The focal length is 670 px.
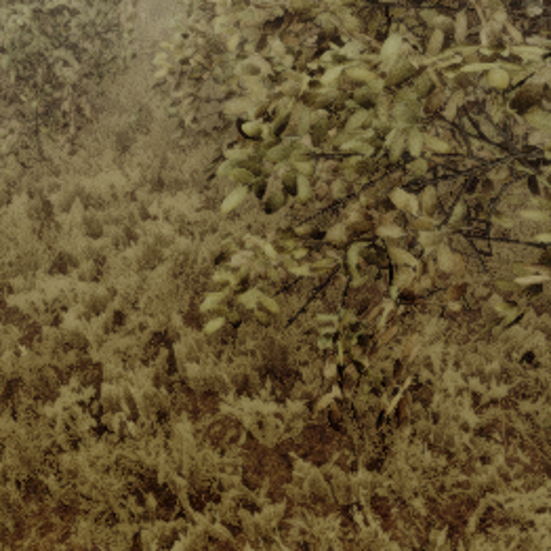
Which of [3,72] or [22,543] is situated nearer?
[22,543]

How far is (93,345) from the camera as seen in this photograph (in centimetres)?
489

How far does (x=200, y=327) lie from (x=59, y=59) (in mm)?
3470

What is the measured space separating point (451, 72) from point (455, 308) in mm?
1149

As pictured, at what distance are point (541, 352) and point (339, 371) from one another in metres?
1.75

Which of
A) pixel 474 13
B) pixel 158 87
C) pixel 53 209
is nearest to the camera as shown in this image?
pixel 474 13

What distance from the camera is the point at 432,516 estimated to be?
4.46m

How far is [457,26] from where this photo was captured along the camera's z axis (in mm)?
3526

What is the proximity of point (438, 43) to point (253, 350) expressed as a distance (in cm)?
256

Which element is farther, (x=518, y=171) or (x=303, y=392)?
(x=303, y=392)

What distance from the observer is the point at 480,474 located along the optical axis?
15.0ft

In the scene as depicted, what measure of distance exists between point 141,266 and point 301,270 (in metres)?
2.48

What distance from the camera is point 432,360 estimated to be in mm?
4598

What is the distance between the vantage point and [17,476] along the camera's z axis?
15.1 feet

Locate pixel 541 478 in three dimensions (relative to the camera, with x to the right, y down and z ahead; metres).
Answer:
(1.55, 1.21, 4.60)

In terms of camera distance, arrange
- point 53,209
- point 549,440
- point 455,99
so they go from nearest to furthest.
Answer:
point 455,99
point 549,440
point 53,209

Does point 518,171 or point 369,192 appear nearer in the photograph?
point 369,192

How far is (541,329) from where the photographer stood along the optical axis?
16.9 ft

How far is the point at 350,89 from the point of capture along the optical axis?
3.49m

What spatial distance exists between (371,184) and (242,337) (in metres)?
1.81

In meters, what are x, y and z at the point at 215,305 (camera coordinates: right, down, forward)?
(-0.42, 0.20, 4.54)

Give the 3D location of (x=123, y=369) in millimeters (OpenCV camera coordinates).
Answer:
(-1176, 707, 5056)

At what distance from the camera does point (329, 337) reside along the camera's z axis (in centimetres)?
471
